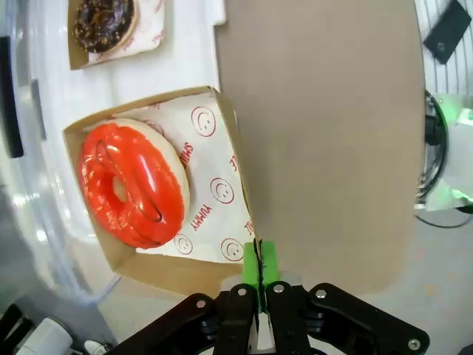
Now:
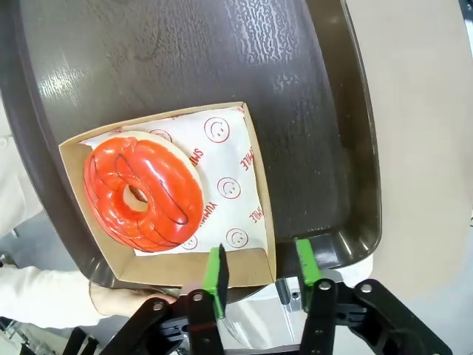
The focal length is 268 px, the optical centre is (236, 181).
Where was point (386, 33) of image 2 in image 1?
out of view
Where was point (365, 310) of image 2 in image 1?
on the gripper
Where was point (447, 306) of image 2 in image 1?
hidden
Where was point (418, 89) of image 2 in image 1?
out of view
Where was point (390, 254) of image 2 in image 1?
[281, 213]
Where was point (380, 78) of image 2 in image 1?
out of view
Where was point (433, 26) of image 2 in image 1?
out of view
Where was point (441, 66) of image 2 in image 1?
out of view
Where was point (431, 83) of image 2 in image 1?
out of view
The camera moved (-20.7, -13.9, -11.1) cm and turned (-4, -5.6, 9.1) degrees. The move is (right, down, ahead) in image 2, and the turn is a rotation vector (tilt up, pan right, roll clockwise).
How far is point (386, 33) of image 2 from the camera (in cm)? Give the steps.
Match in image 1: out of view, so can't triangulate
Depth by eye ≈ 30.5 cm
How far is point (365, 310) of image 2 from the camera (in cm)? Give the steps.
Match in image 1: it moves with the camera, so can't triangulate
Depth by eye ≈ 9.0 cm
